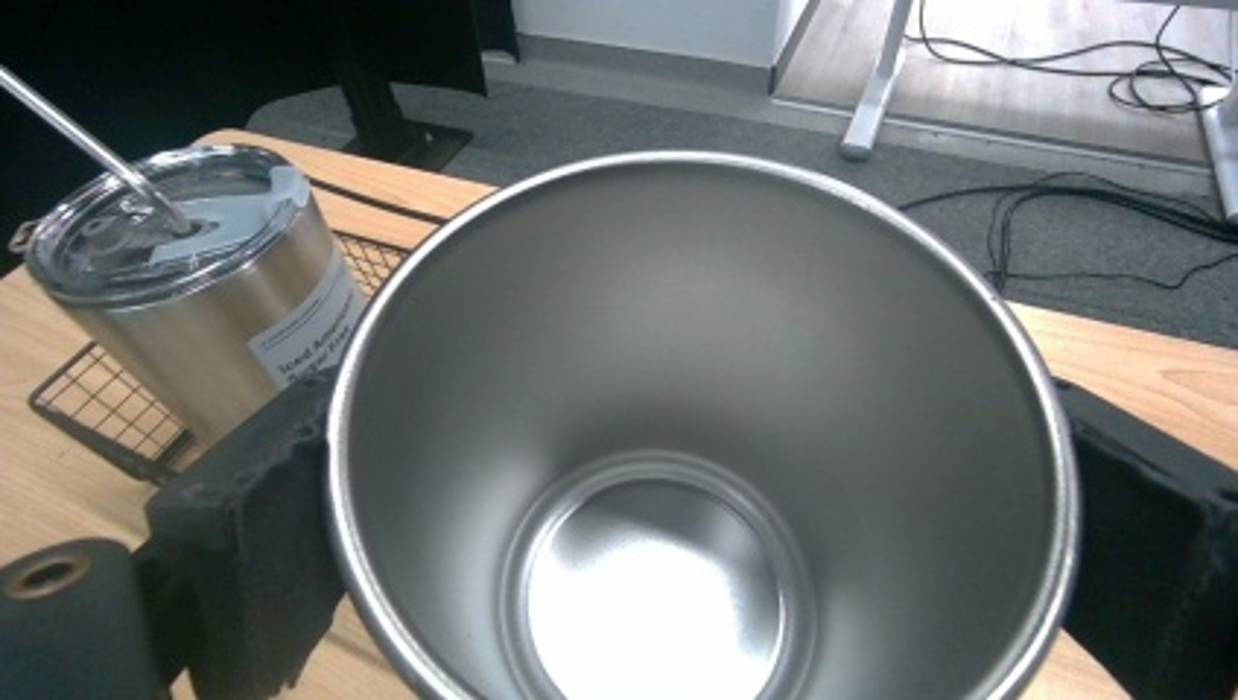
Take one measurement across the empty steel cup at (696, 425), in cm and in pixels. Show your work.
True size ≈ 7.9 cm
Edge pixels: (328, 425), (1067, 425)
Size in the image = 1067 − 328 = 739 px
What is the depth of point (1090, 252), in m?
1.280
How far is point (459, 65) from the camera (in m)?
1.389
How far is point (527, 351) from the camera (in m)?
0.095
